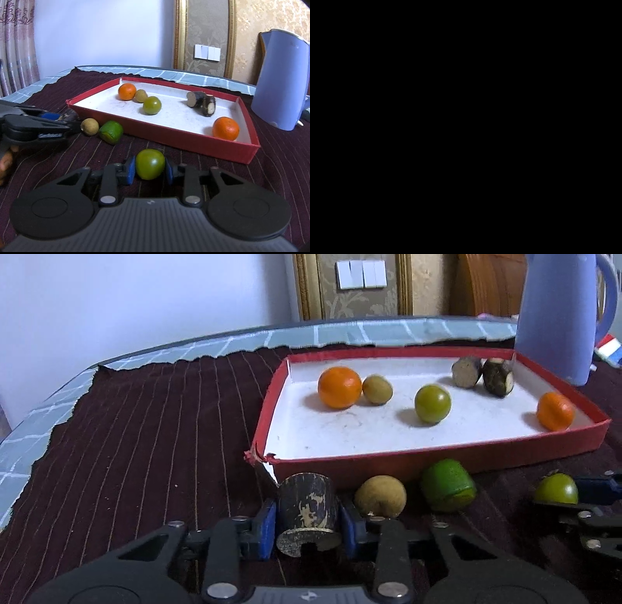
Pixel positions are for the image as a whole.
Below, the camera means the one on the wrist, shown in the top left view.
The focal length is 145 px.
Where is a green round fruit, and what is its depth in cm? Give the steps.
Position in the image: (149, 164)
Opposite edges: (150, 148), (150, 180)
Apparent size = 180 − 148 = 32 px
True size ≈ 3.0 cm
Depth = focal length × true size ÷ apparent size = 145 × 3.0 ÷ 32 = 13.6 cm
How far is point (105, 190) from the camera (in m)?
0.065
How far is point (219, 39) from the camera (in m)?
0.729
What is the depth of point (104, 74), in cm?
56.2
